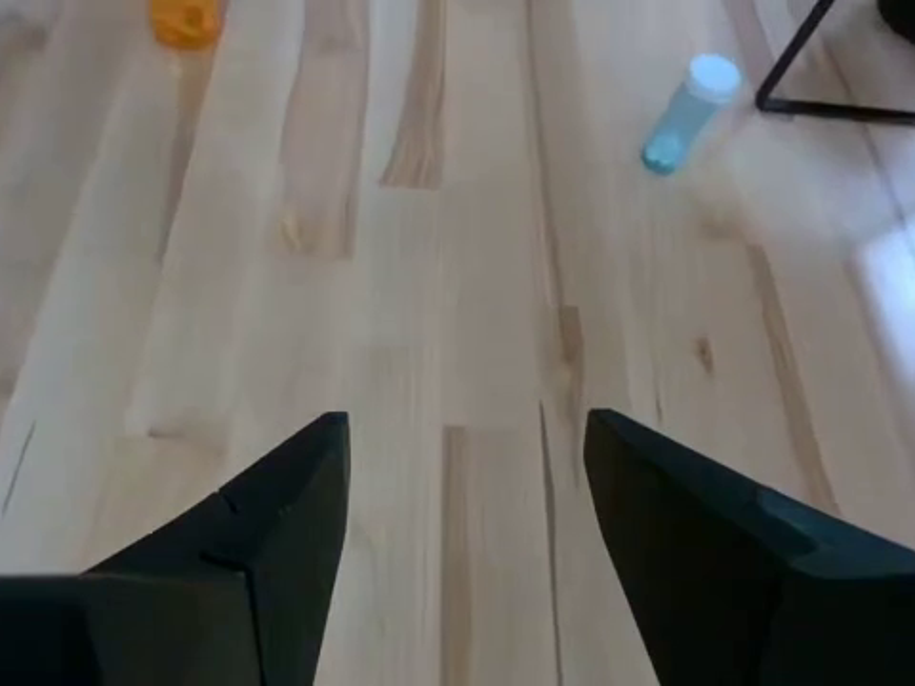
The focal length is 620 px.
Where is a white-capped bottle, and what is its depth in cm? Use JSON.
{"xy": [708, 88], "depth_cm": 29.7}
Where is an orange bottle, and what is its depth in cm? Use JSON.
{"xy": [195, 29], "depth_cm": 34.4}
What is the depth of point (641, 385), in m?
0.29
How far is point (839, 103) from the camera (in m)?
0.40
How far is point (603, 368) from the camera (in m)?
0.29
